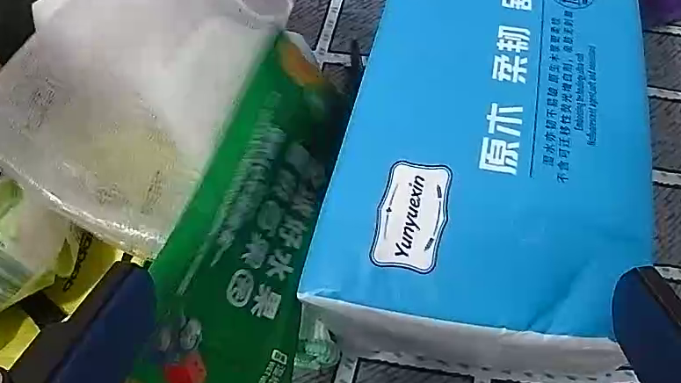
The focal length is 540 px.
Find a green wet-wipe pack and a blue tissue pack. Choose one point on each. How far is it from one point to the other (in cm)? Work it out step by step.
Green wet-wipe pack: pixel (223, 345), depth ≈ 12.7 cm
Blue tissue pack: pixel (487, 203), depth ≈ 12.9 cm
Offset across the image ≈ 7.7 cm
Depth offset = 12.9 - 12.7 = 0.2 cm
Distance = √(offset across the image² + depth offset²) = √(7.7² + 0.2²) = 7.7 cm
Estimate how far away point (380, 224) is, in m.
0.130
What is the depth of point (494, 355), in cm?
13.5
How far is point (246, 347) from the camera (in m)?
0.132
